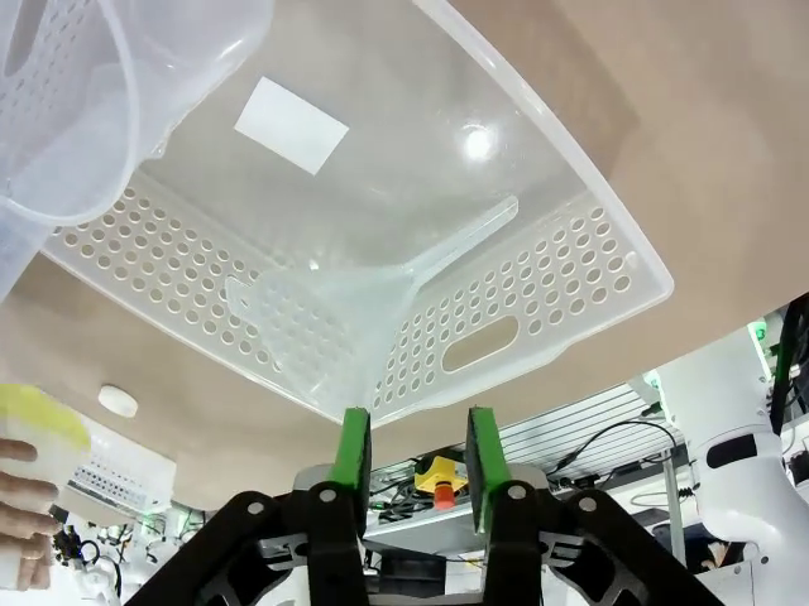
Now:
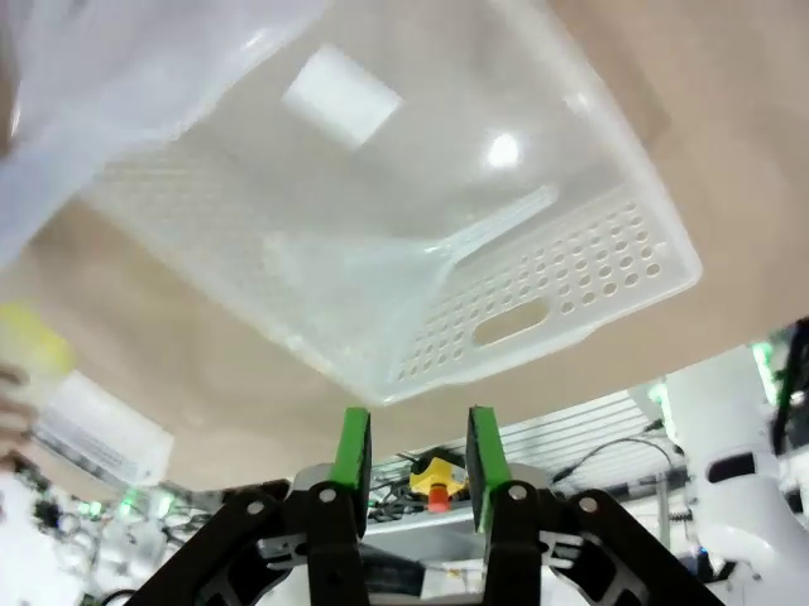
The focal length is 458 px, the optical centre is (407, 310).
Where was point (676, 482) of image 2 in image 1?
[682, 459]
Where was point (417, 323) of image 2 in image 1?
[392, 345]
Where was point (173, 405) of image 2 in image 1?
[171, 434]
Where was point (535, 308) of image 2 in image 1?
[504, 328]
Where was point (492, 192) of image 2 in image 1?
[451, 210]
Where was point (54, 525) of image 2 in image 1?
[75, 555]
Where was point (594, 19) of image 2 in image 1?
[539, 20]
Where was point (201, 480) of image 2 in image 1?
[209, 498]
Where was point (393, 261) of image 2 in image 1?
[361, 286]
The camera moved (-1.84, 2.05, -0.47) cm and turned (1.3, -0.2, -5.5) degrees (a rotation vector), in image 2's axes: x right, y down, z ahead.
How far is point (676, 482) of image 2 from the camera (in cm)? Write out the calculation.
In image 1: (682, 459)
Lens distortion: too large to triangulate
Depth ≈ 74.0 cm
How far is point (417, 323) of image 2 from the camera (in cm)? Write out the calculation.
In image 1: (392, 345)
Lens distortion: small
With the camera's turn undone = (392, 345) rotated by (-1.3, 0.2, 5.5) degrees = (390, 354)
Shift in y = 354 - 323 = 31 px
Pixels from centre = 354 - 310 = 44 px
Depth = (focal length × move down - pixels from centre × move ahead) / shift = (458 × 2.05 - 44 × (-0.47)) / 31 = (938.9 - (-20.68)) / 31 = 959.58 / 31 = 31.0 cm
